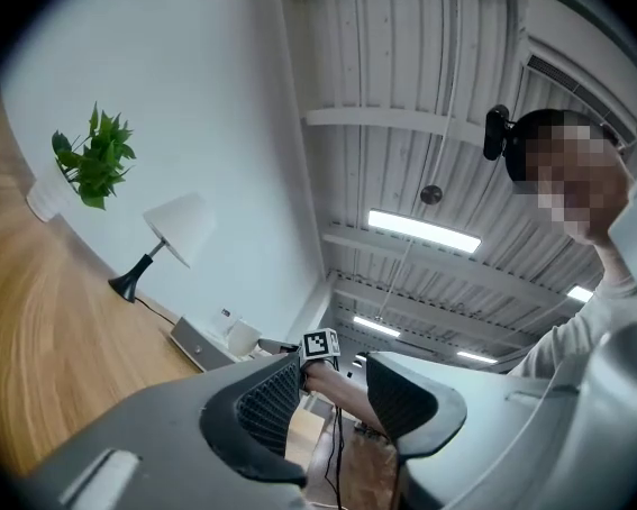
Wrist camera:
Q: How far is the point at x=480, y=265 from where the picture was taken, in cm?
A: Maybe 195.7 centimetres.
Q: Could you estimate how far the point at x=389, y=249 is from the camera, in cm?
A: Its depth is about 240.0 centimetres.
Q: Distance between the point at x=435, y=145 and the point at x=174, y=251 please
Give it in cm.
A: 220.2 centimetres or so.
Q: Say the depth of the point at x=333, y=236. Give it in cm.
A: Depth: 272.1 centimetres.
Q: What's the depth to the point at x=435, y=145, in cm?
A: 138.4 centimetres or so.
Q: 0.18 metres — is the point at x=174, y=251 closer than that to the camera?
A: no
